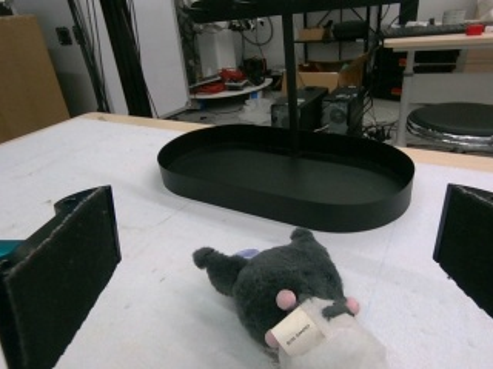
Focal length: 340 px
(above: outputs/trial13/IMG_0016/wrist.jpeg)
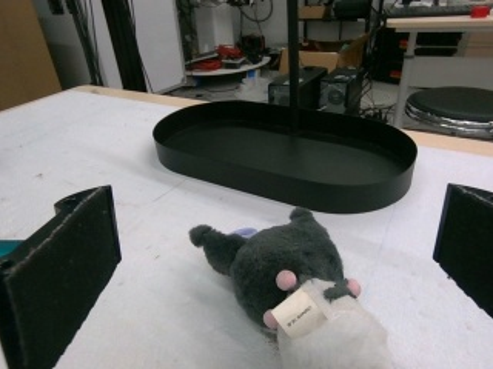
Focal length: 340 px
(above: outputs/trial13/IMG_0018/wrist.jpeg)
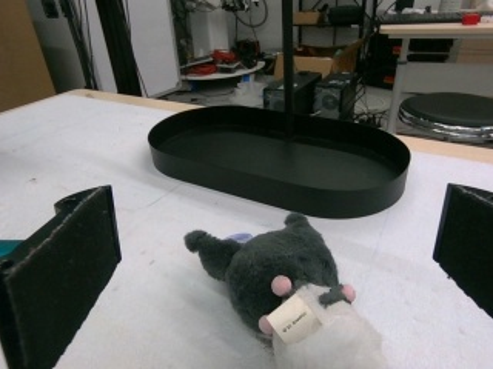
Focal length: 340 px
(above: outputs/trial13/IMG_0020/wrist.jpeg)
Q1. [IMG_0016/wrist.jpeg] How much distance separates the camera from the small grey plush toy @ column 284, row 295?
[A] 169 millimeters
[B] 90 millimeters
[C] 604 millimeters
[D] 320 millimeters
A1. A

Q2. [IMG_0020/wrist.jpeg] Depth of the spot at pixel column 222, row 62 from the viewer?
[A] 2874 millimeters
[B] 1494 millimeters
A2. A

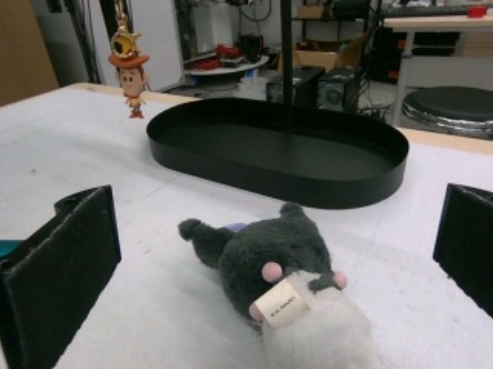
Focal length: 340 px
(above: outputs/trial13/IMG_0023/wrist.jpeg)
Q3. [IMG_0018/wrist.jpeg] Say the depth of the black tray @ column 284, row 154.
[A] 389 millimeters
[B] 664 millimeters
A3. A

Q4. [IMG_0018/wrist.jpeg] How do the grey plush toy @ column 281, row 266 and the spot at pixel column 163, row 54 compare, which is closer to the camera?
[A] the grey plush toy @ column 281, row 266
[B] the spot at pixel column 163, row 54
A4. A

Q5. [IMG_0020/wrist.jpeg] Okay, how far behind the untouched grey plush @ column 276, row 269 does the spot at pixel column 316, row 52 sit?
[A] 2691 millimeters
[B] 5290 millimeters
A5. A

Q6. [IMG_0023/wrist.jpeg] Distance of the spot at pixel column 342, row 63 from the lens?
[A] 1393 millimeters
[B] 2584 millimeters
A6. B

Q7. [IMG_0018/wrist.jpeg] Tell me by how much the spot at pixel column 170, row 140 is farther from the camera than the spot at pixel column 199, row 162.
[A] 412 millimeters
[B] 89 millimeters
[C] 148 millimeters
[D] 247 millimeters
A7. B

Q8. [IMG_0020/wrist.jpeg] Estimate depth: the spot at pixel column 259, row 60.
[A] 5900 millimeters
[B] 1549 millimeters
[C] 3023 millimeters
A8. C

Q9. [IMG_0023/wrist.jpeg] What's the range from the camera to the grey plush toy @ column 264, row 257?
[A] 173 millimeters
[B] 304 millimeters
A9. A

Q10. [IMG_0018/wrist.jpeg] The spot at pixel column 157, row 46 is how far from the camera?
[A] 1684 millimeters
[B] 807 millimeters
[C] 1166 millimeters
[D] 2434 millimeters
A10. D

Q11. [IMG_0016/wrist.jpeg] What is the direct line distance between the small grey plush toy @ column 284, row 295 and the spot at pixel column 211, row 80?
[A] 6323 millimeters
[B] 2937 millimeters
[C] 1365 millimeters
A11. B

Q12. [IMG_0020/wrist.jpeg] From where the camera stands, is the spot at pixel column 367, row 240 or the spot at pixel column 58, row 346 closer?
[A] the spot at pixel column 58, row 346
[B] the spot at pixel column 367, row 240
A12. A

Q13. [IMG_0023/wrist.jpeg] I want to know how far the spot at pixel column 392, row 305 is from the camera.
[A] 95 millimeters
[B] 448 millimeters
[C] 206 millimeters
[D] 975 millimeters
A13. C

